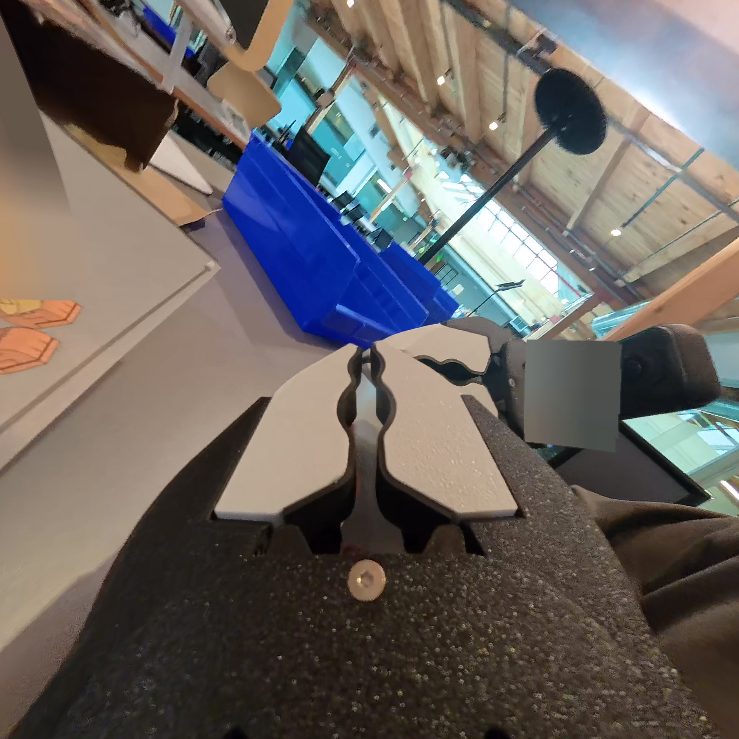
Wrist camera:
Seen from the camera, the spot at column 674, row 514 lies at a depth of 0.313 meters.
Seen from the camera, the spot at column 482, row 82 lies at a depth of 4.370 meters.
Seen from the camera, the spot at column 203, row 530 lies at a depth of 0.061 meters.
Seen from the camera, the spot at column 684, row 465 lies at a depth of 3.177 meters.
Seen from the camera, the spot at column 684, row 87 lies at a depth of 1.592 meters.
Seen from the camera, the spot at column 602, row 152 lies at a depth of 3.628 meters.
